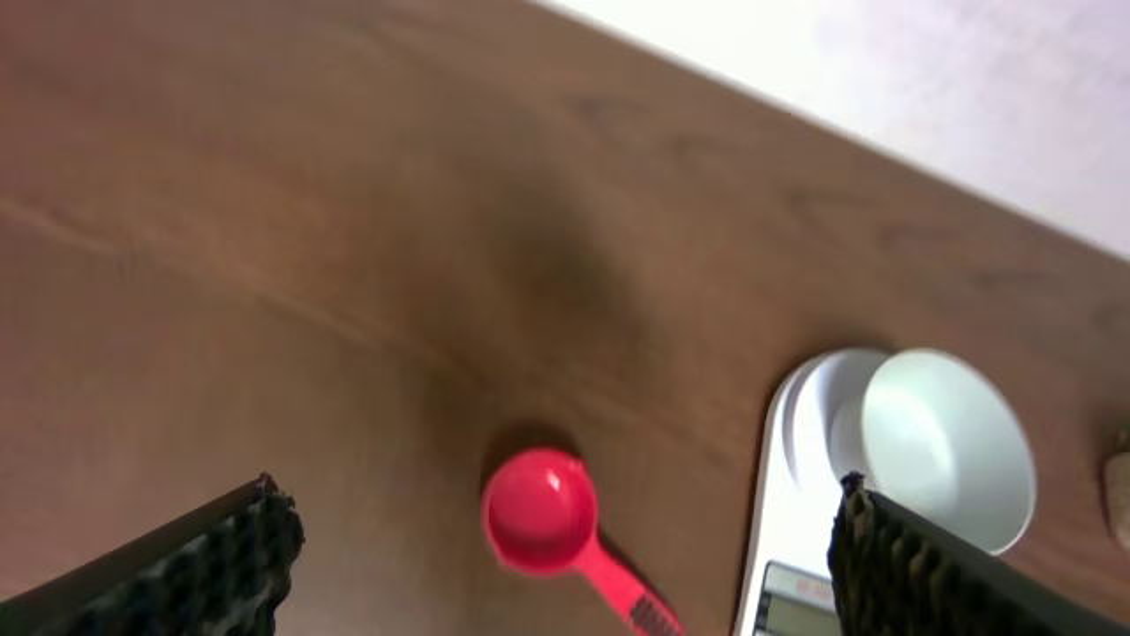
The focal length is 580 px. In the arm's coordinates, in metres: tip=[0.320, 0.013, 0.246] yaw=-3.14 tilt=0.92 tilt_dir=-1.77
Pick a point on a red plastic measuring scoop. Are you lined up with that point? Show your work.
Red plastic measuring scoop: at (539, 497)
Where the gripper would land if lowered straight down: (446, 565)
Error right in the picture: about 0.050 m
Error up in the picture: about 0.038 m
Picture right, in the arm's axes = (cos(yaw), sin(yaw)) = (cos(-3.14), sin(-3.14)) = (-1.000, -0.002)
Picture up, in the arm's axes = (-sin(yaw), cos(yaw)) = (0.002, -1.000)
Move = error right * picture right + error up * picture up = 0.050 * (-1.000, -0.002) + 0.038 * (0.002, -1.000) = (-0.050, -0.038) m
New position = tip + move = (0.320, 0.013) + (-0.050, -0.038) = (0.270, -0.025) m
Distance to move = sqrt((-0.050)^2 + (-0.038)^2) = 0.063 m
Lined up (within 0.02 m)? 0.063 >= 0.02, so no
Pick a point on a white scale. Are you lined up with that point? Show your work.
White scale: at (786, 608)
Where the gripper would land if lowered straight down: (446, 565)
Error right in the picture: about 0.198 m
Error up in the picture: about -0.020 m
Picture right, in the arm's axes = (cos(yaw), sin(yaw)) = (cos(-3.14), sin(-3.14)) = (-1.000, -0.002)
Picture up, in the arm's axes = (-sin(yaw), cos(yaw)) = (0.002, -1.000)
Move = error right * picture right + error up * picture up = 0.198 * (-1.000, -0.002) + (-0.020) * (0.002, -1.000) = (-0.198, 0.020) m
New position = tip + move = (0.320, 0.013) + (-0.198, 0.020) = (0.122, 0.033) m
Distance to move = sqrt((-0.198)^2 + 0.020^2) = 0.199 m
Lined up (within 0.02 m)? 0.199 >= 0.02, so no
